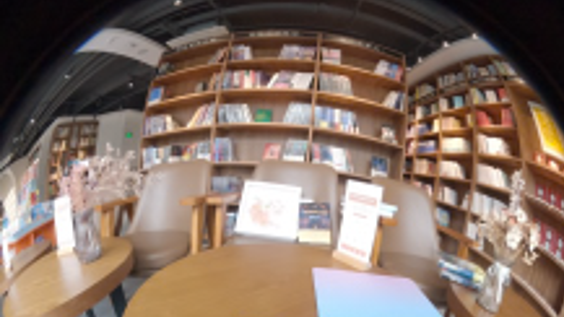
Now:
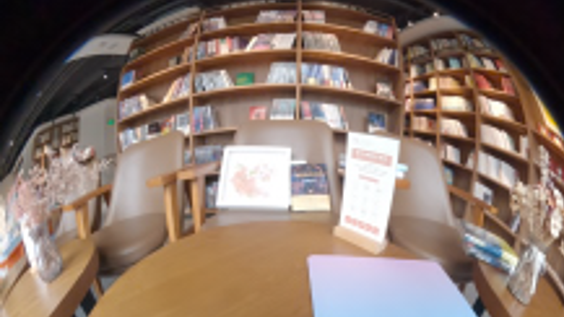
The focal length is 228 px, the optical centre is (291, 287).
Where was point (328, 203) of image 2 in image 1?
[329, 238]
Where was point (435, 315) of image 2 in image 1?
[403, 308]
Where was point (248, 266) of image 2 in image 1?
[269, 270]
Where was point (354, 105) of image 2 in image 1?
[360, 148]
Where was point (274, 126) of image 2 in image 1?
[287, 166]
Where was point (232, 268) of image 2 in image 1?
[258, 270]
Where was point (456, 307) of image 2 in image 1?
[421, 306]
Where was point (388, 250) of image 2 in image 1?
[372, 269]
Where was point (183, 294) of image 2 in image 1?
[223, 281]
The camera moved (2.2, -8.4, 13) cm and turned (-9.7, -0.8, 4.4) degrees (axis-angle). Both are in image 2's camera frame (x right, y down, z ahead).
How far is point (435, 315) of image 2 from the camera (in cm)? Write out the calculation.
Match in image 1: (403, 308)
Lens distortion: too large to triangulate
Depth ≈ 26.8 cm
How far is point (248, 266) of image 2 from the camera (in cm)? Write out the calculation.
Match in image 1: (269, 270)
Lens distortion: small
With the camera's turn undone = (269, 270) rotated by (9.7, 0.8, -4.4) degrees = (269, 232)
Parallax in y = 232 − 266 = -34 px
Pixels from centre = 232 − 287 = -55 px
Depth = (focal length × move down − pixels from centre × move ahead) / parallax = (228 × (-8.4) − (-55) × 13) / (-34) = (-1915.2 − (-715)) / (-34) = -1200.2 / (-34) = 35.3 cm
